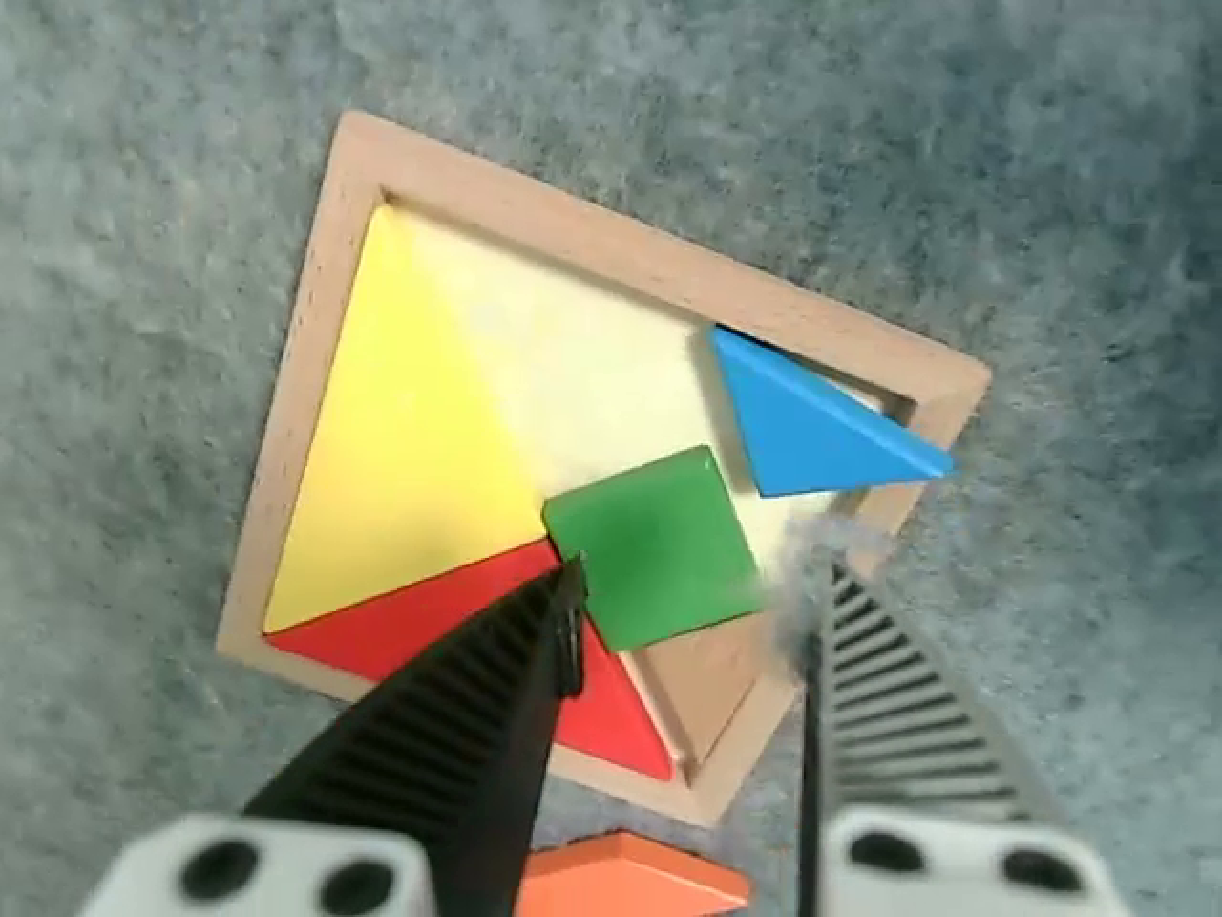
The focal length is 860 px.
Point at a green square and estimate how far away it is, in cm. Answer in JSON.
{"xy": [655, 530], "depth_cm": 16.9}
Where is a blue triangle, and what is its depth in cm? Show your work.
Pixel: (808, 434)
Edges: (774, 495), (839, 388)
Size in pixels = sqrt((839 - 774)^2 + (495 - 388)^2) = 125 px
True size ≈ 2.3 cm
Distance = focal length * true size / size in pixels = 860 * 2.3 / 125 = 15.8 cm
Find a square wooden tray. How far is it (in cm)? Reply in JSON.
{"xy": [718, 721], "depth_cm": 18.8}
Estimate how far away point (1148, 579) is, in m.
0.175
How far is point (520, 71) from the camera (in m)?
0.147
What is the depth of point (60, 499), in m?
0.189
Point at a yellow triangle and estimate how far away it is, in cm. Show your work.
Pixel: (417, 491)
Edges: (320, 417), (523, 471)
Size in pixels = sqrt((523 - 320)^2 + (471 - 417)^2) = 210 px
True size ≈ 4.0 cm
Distance = focal length * true size / size in pixels = 860 * 4.0 / 210 = 16.4 cm
